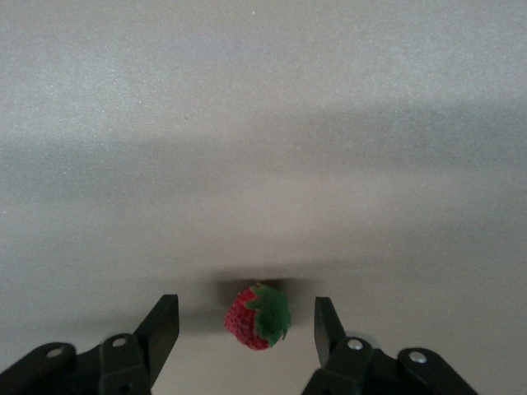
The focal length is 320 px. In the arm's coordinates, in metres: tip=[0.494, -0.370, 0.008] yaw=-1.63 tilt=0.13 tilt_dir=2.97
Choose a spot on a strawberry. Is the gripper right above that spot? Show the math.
Strawberry: at (258, 316)
Going straight down, the gripper lands at: (246, 321)
Error right in the picture ~ 0.008 m
Error up in the picture ~ 0.008 m
Picture right, in the arm's axes = (cos(yaw), sin(yaw)) = (cos(-1.63), sin(-1.63)) = (-0.059, -0.998)
Picture up, in the arm's axes = (-sin(yaw), cos(yaw)) = (0.998, -0.059)
Move = error right * picture right + error up * picture up = 0.008 * (-0.059, -0.998) + 0.008 * (0.998, -0.059) = (0.008, -0.008) m
Goal = tip + move = (0.494, -0.370) + (0.008, -0.008) = (0.502, -0.378) m
Distance to move = sqrt(0.008**2 + (-0.008)**2) = 0.011 m
Lined up (within 0.02 m)? 0.011 < 0.02, so yes
